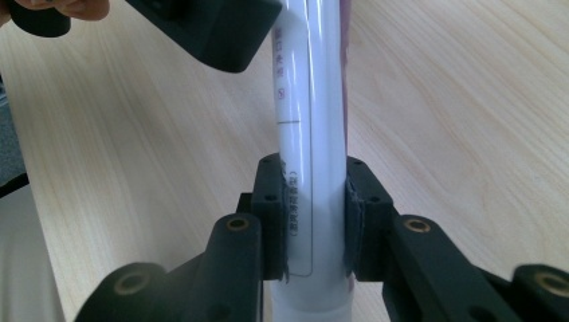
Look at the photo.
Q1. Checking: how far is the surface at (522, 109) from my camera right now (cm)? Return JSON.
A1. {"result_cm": 19.0}

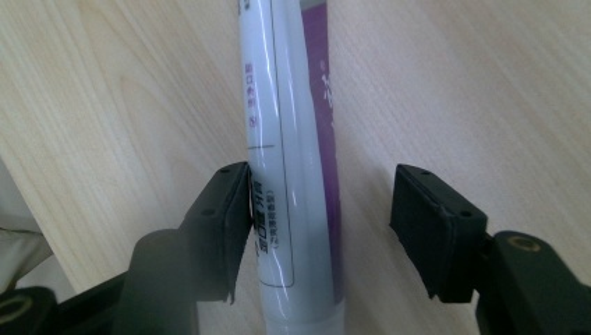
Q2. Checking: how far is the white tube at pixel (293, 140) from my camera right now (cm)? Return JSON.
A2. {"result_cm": 9.7}

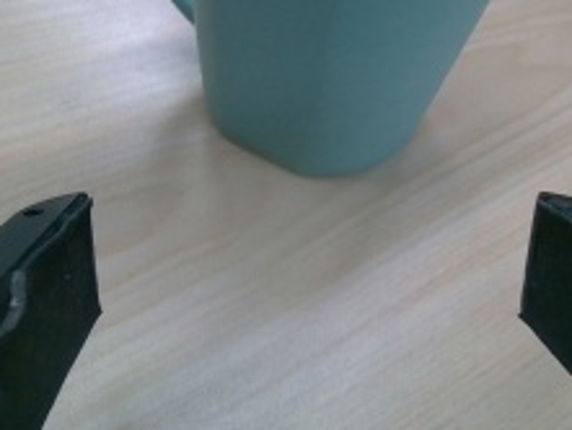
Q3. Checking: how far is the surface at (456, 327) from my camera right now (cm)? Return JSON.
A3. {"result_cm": 14.5}

